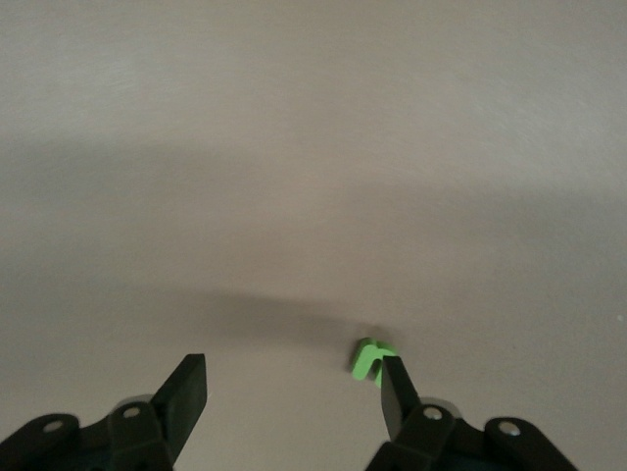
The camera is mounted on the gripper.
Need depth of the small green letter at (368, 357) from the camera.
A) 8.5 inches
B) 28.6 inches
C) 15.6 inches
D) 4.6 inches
A
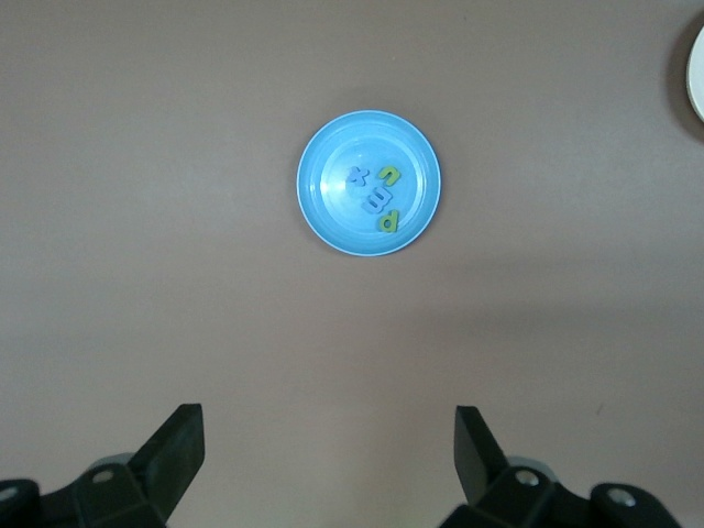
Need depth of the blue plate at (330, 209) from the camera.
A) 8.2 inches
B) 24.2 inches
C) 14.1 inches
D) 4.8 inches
B
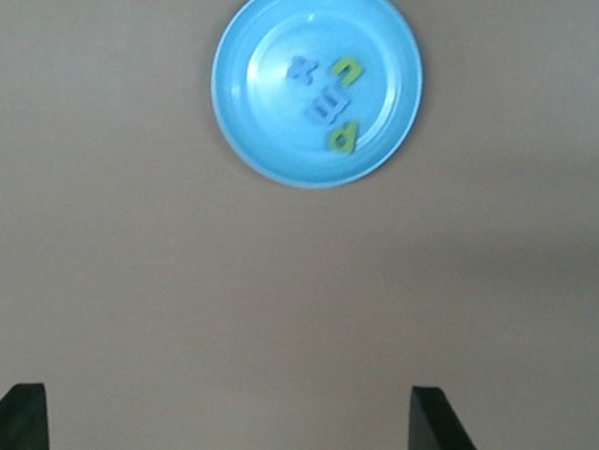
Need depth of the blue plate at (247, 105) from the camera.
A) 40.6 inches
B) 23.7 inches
B
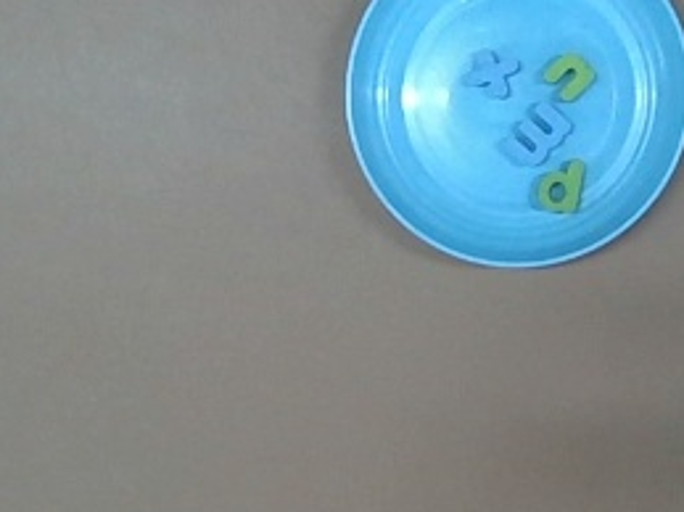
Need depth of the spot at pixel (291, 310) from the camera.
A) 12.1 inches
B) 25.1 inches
B
